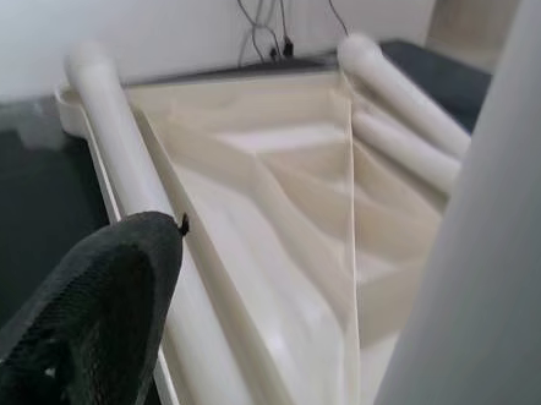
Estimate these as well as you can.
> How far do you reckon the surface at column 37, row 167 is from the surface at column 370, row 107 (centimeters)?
31.2 cm
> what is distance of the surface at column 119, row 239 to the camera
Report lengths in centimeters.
The surface at column 119, row 239 sits about 8.6 cm away.
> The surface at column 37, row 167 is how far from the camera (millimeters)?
Roughly 419 mm from the viewpoint.
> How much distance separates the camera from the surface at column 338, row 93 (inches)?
Maybe 20.0 in.
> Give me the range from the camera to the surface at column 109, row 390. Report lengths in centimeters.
About 7.6 cm.
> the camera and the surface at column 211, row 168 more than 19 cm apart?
yep
